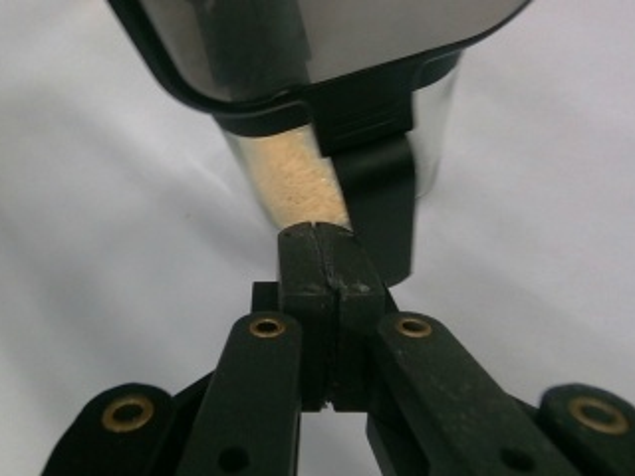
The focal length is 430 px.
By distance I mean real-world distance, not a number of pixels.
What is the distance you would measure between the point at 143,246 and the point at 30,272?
0.187 feet

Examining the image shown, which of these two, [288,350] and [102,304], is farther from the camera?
[102,304]

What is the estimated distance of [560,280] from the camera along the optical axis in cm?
15.3

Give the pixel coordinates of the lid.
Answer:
(306, 48)

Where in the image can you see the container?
[286,173]

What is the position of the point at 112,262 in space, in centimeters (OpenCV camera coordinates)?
(-9.1, 1.1, 18.3)

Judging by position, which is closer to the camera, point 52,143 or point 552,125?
point 552,125

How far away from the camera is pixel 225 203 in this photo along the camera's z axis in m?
0.187

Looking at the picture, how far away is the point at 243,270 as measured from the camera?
17.2 centimetres

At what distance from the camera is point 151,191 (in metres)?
0.196

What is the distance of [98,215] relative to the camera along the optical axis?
0.639 feet

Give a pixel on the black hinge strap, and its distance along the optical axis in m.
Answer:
(380, 193), 0.096 m

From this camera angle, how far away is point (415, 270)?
0.530 feet

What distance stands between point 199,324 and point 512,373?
11.0 cm

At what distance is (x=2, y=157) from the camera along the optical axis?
222 millimetres

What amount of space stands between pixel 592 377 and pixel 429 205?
76mm

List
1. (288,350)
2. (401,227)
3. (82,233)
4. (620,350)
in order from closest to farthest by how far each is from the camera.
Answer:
(288,350)
(401,227)
(620,350)
(82,233)

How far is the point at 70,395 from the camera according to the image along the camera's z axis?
159mm

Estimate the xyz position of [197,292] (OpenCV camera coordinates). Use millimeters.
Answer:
(-49, 22, 170)

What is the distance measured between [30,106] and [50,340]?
14.8 centimetres
